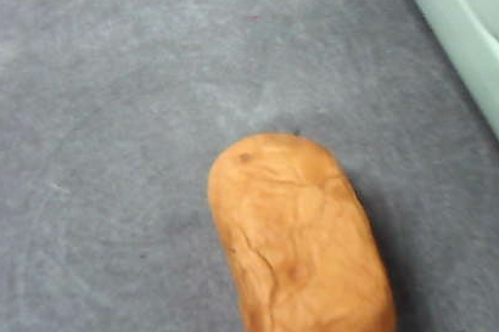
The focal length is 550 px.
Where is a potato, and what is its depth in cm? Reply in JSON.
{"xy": [314, 294], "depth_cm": 15.9}
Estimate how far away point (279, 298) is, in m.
0.158
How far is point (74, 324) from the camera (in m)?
0.203
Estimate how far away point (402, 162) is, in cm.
22.9
